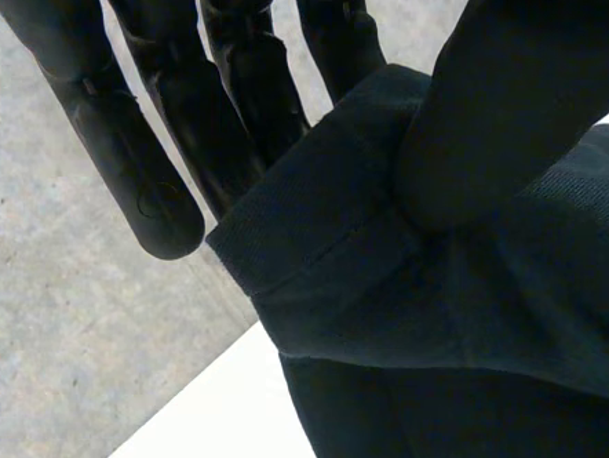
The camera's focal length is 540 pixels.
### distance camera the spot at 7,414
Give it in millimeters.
617 mm

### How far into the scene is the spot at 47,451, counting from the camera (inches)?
25.0 in

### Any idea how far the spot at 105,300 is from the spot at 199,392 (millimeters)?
163 mm

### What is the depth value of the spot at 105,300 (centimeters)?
67.0 cm

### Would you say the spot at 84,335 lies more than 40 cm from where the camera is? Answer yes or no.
yes

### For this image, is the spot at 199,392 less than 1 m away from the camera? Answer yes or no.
yes

